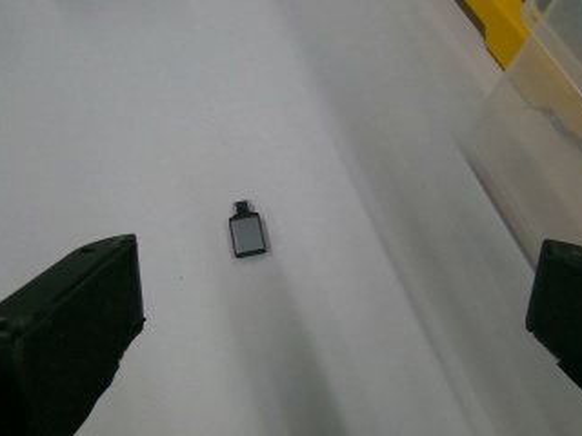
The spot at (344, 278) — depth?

approx. 179 millimetres

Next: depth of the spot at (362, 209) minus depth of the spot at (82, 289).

approx. 125 millimetres

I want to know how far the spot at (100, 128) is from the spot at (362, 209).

approx. 143 millimetres

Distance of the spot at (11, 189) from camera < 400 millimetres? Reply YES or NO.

YES

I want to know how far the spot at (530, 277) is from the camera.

approx. 181 millimetres

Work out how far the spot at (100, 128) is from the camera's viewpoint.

approx. 208 millimetres

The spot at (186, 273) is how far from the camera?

approx. 178 millimetres

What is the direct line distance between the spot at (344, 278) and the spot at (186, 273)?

approx. 71 millimetres

